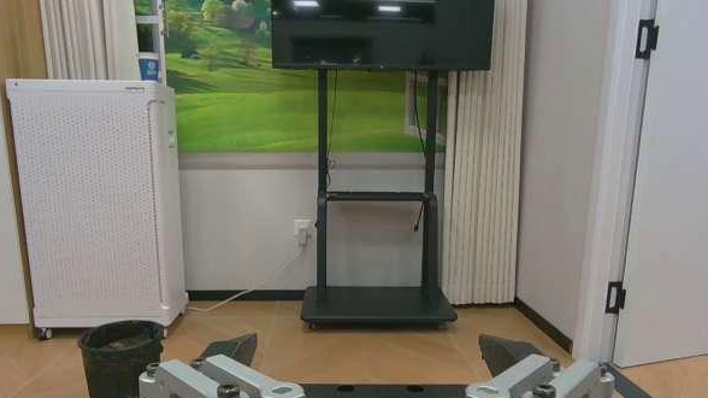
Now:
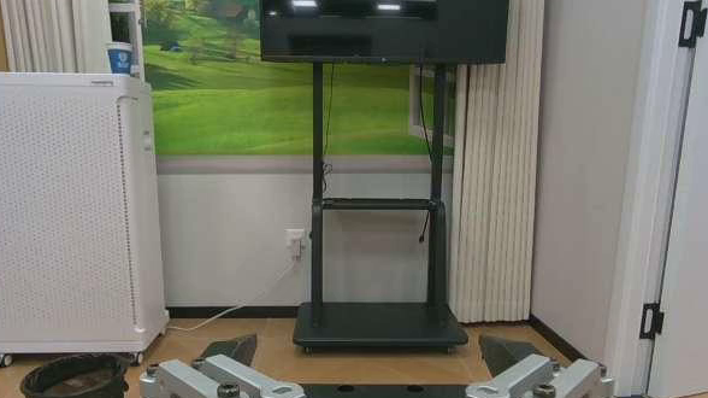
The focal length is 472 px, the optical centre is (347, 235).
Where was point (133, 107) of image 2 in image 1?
[160, 110]
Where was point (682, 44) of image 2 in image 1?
[638, 56]
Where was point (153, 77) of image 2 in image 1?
[174, 82]
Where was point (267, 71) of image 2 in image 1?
[277, 77]
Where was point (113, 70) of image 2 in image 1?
[143, 77]
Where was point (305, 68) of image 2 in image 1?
[311, 74]
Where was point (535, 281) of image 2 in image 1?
[519, 267]
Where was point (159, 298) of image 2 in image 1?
[180, 281]
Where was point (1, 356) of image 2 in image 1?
[44, 330]
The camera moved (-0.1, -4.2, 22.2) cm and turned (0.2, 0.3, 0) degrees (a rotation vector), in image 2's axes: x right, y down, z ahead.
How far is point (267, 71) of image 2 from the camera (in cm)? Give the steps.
Same point in image 1: (277, 77)
Lens distortion: small
Corrected for the turn = (277, 77) rotated by (-0.2, -0.3, 0) degrees = (275, 79)
Parallax in x = 275 - 267 = 8 px, too small to triangulate
Depth by eye ~ 203.5 cm
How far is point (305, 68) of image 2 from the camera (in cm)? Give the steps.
Same point in image 1: (311, 74)
Lens distortion: small
Corrected for the turn = (311, 74) rotated by (-0.2, -0.3, 0) degrees = (309, 76)
Parallax in y = 76 - 68 = 8 px, too small to triangulate
Depth by eye ~ 204.6 cm
